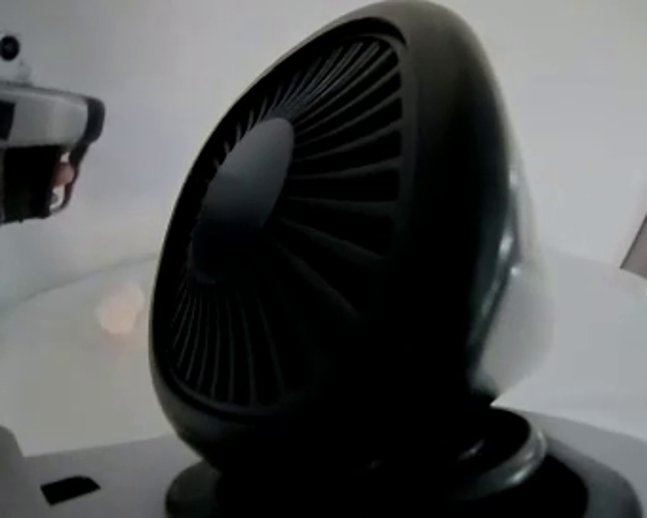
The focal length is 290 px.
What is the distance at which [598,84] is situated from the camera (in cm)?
36.1

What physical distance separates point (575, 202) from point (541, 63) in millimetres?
384

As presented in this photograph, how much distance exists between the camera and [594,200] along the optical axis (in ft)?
1.768

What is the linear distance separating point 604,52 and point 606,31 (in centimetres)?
4.5

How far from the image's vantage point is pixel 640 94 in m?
0.374

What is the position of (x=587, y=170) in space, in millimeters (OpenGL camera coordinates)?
(610, 222, -478)

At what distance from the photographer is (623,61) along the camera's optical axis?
331 mm

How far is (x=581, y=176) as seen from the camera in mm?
484

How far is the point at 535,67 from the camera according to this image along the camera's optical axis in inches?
13.48

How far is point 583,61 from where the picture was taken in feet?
1.100

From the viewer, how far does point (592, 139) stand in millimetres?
435

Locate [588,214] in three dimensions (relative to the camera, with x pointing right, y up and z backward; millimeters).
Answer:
(713, 130, -562)
